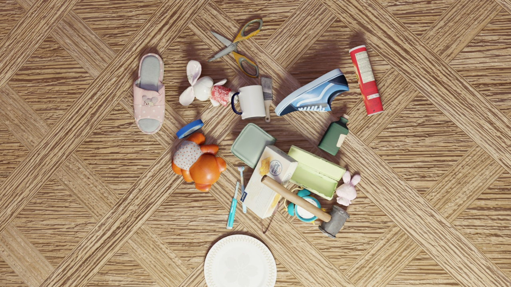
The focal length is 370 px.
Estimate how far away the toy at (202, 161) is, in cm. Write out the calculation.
Edges: (178, 146), (218, 177)
Physical span across the view ~ 16.7 cm
Span in the image = sqrt((218 - 178)**2 + (177 - 146)**2) = 51 px
Distance = focal length * physical span / span in the image = 370 * 16.7 / 51 = 121.2 cm
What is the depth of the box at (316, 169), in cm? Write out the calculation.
Edges: (287, 153), (341, 178)
Physical span across the view ~ 18.9 cm
Span in the image = sqrt((341 - 287)**2 + (178 - 153)**2) = 60 px
Distance = focal length * physical span / span in the image = 370 * 18.9 / 60 = 116.5 cm
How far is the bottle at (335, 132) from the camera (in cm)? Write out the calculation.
Edges: (346, 114), (325, 151)
Physical span across the view ~ 13.3 cm
Span in the image = sqrt((346 - 325)**2 + (151 - 114)**2) = 43 px
Distance = focal length * physical span / span in the image = 370 * 13.3 / 43 = 114.4 cm
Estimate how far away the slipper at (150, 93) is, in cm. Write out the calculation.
Edges: (149, 53), (149, 134)
Physical span across the view ~ 27.3 cm
Span in the image = 134 - 53 = 81 px
Distance = focal length * physical span / span in the image = 370 * 27.3 / 81 = 124.7 cm
